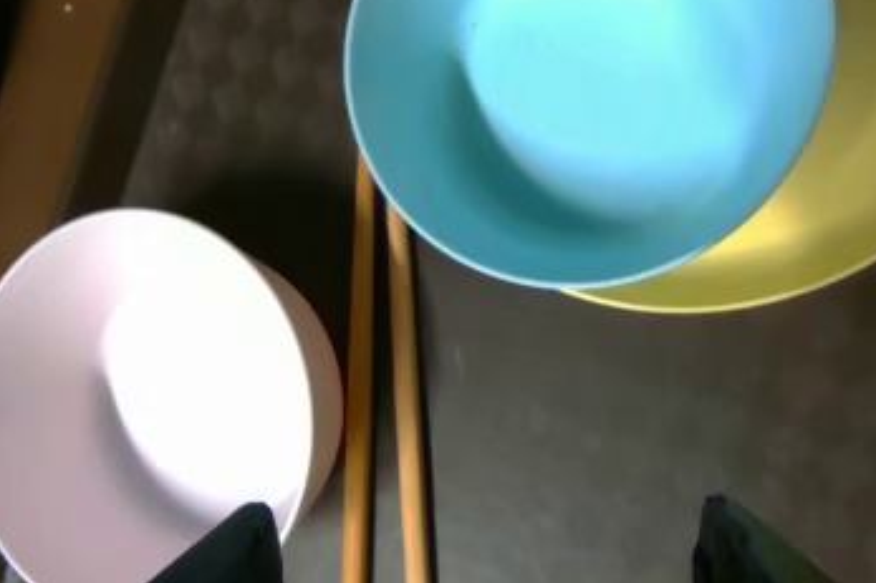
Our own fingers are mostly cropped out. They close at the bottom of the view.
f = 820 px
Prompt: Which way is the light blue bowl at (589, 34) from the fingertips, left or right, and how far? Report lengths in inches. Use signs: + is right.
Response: 1.3

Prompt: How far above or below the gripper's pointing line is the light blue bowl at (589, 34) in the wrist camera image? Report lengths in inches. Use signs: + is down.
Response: -1.4

